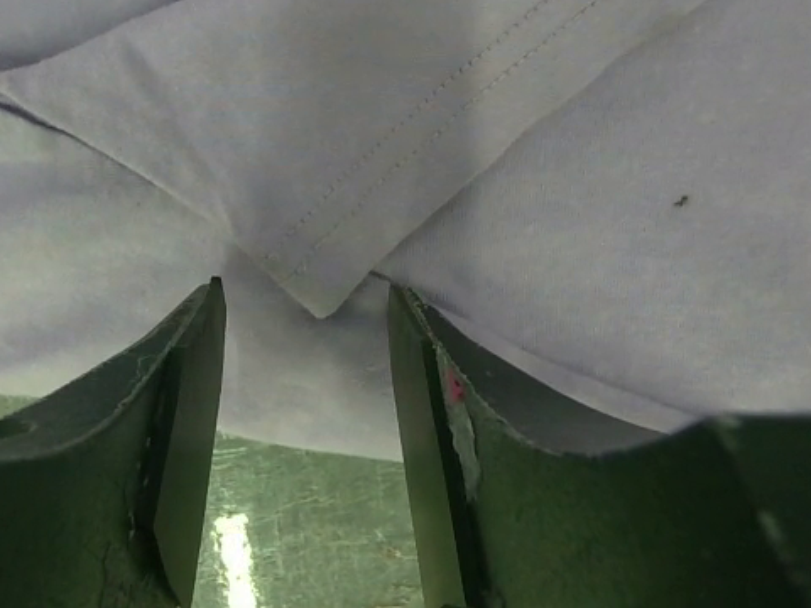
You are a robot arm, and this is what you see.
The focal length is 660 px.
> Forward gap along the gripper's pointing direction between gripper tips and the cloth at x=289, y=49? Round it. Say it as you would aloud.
Four centimetres.
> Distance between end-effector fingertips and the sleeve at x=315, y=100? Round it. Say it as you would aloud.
Four centimetres.
